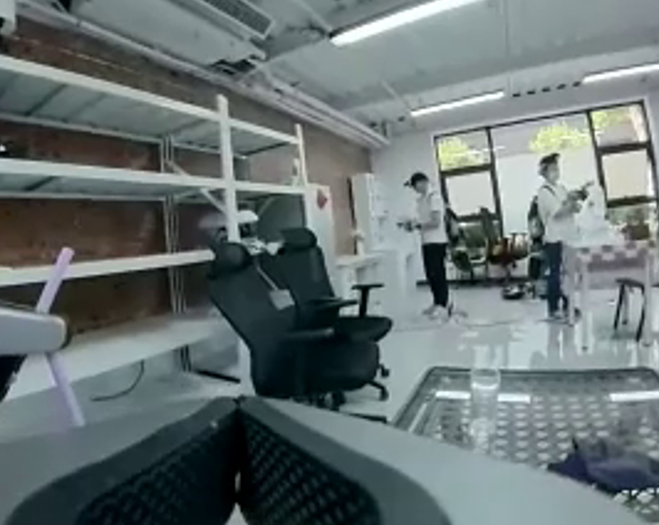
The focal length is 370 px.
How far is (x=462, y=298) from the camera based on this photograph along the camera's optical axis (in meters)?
5.244

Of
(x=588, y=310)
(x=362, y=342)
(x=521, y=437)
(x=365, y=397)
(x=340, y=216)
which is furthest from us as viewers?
(x=340, y=216)

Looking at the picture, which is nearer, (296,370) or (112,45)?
(296,370)

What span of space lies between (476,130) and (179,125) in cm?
511.4

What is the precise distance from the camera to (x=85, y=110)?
1625mm

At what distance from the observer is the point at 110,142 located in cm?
205.5

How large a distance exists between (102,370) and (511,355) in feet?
9.681

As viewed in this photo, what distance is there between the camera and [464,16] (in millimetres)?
3006

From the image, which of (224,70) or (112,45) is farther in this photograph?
(224,70)

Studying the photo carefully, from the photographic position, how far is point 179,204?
2.535m

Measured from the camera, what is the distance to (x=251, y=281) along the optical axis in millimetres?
2095

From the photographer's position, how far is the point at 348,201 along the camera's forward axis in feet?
17.910

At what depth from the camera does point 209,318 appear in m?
2.366

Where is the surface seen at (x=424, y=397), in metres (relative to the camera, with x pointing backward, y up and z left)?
(-0.971, -0.349, -0.252)

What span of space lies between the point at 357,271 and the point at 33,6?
13.153ft

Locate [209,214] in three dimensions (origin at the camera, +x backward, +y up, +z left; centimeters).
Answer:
(-275.7, 36.7, 91.9)

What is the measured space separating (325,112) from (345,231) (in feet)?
5.578

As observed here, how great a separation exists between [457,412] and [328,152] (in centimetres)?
447.8

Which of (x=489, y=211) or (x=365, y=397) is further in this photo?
(x=489, y=211)

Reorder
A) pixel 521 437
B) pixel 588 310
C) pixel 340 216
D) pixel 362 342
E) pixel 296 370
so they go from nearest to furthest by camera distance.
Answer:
pixel 521 437 < pixel 296 370 < pixel 362 342 < pixel 588 310 < pixel 340 216

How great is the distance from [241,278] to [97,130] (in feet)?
4.288

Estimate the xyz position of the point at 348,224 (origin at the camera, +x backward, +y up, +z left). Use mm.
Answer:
(-5423, 548, -275)

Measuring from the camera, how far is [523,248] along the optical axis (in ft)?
18.065
